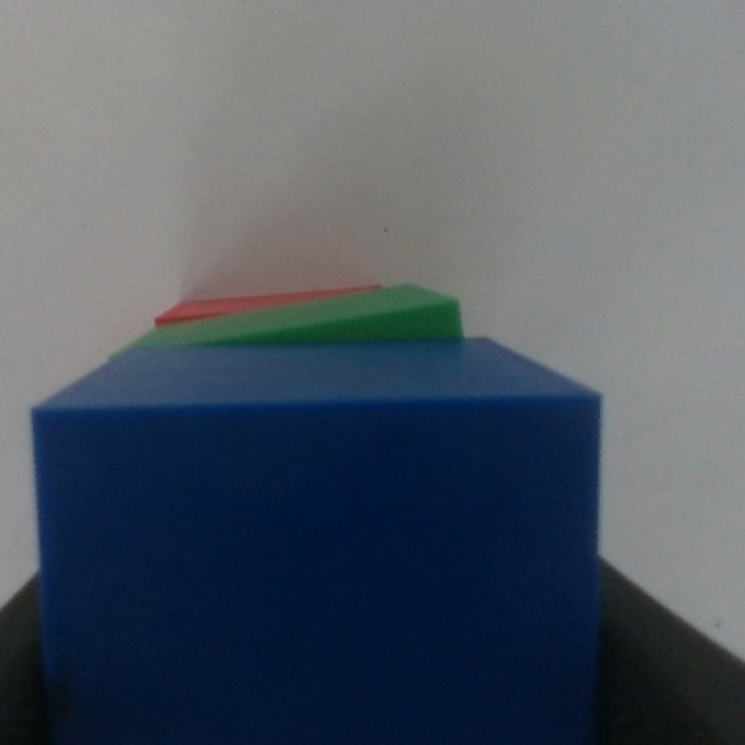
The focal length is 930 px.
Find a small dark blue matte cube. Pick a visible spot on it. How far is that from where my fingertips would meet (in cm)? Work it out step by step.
Where the fingertips would meet: pixel (333, 602), depth ≈ 11.9 cm
Small dark blue matte cube: pixel (319, 499), depth ≈ 9.0 cm
Ahead = object depth − fingertip depth = 9.0 − 11.9 = -2.9 cm
Right of the fingertips ≈ -0.2 cm
Down from the fingertips ≈ -1.7 cm
Straight-line distance = √(ahead² + right² + down²) = √((-2.9)² + (-0.2)² + (-1.7)²) = 3.4 cm
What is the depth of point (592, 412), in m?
0.09
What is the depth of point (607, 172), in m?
0.23
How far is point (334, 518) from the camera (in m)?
0.09
